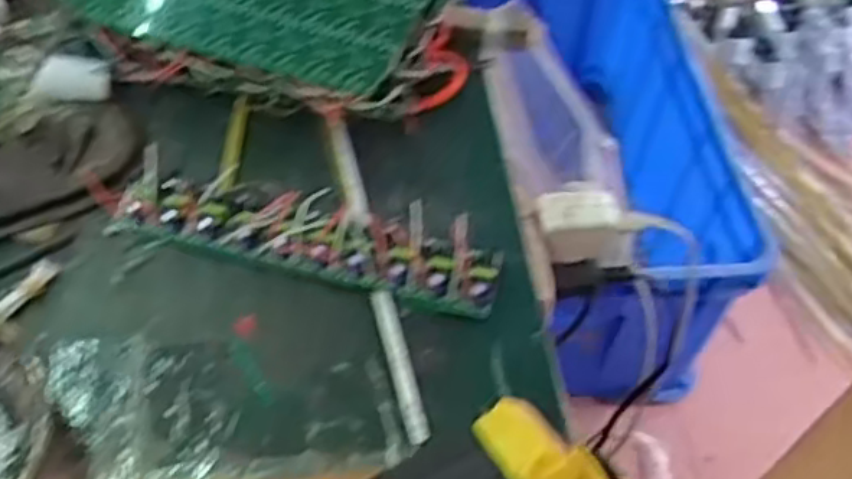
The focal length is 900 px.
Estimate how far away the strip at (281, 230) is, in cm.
47.1
